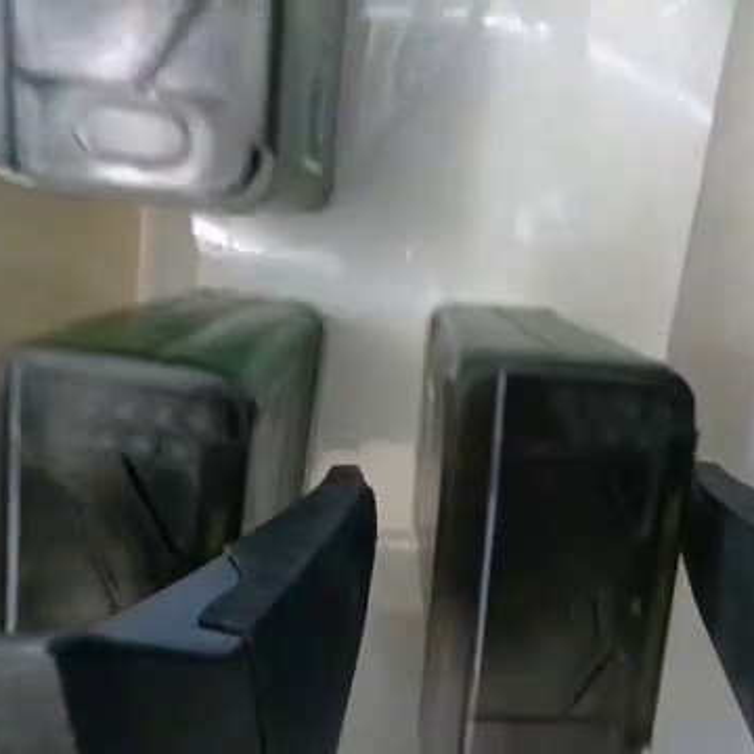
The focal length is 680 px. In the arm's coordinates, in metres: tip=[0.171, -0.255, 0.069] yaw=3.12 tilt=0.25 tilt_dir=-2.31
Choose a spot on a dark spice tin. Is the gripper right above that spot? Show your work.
Dark spice tin: pixel (551, 514)
Going straight down, the gripper lands at: (525, 501)
Error right in the image ~ -0.003 m
Error up in the image ~ 0.006 m
Image right, in the arm's axes = (cos(yaw), sin(yaw)) = (cos(3.12), sin(3.12)) = (-1.000, 0.022)
Image up, in the arm's axes = (-sin(yaw), cos(yaw)) = (-0.022, -1.000)
Move = error right * image right + error up * image up = -0.003 * (-1.000, 0.022) + 0.006 * (-0.022, -1.000) = (0.003, -0.006) m
Goal = tip + move = (0.171, -0.255) + (0.003, -0.006) = (0.174, -0.261) m
Distance to move = sqrt(0.003**2 + (-0.006)**2) = 0.007 m
Lined up (within 0.02 m)? 0.007 < 0.02, so yes
